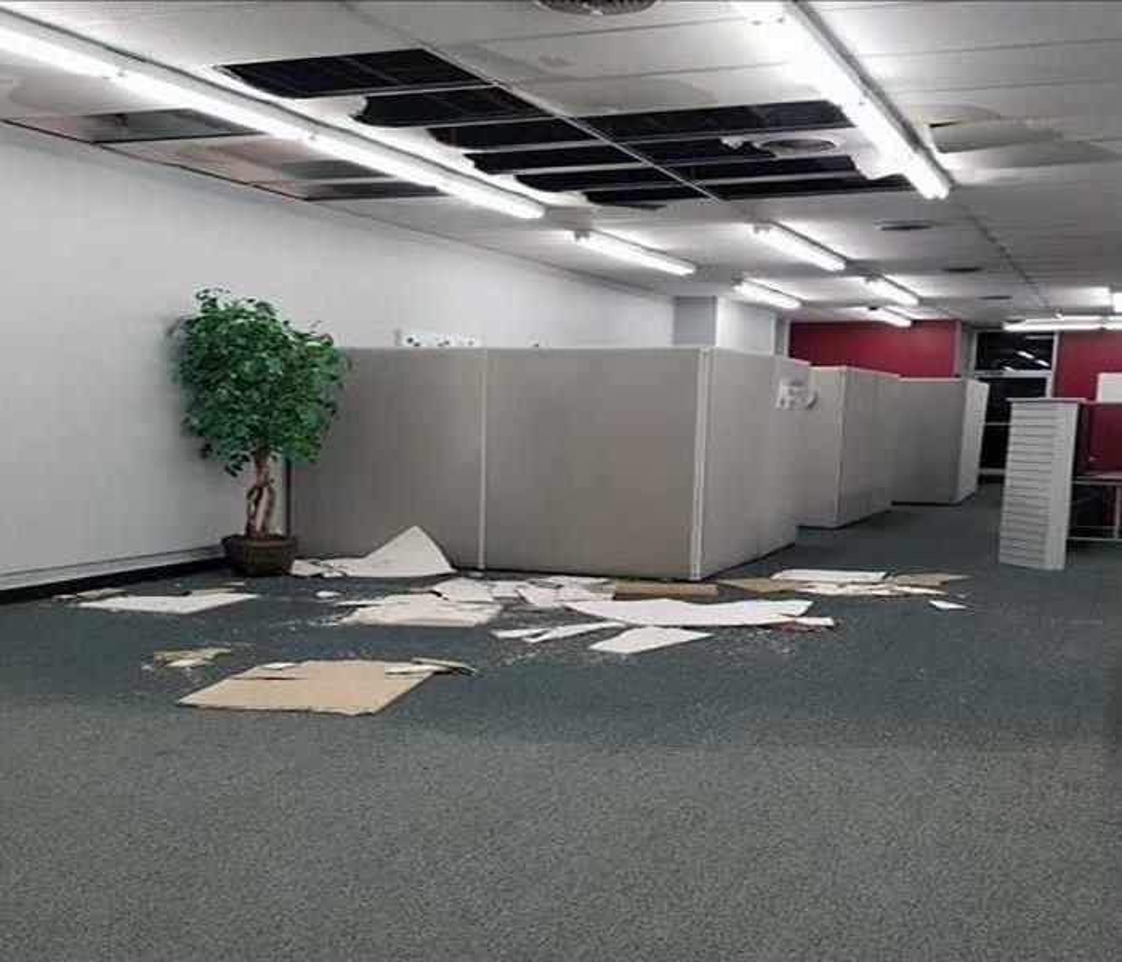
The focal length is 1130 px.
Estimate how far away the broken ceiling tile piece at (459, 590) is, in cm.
657.0
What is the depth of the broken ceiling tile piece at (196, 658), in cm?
482.8
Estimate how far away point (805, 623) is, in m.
5.676
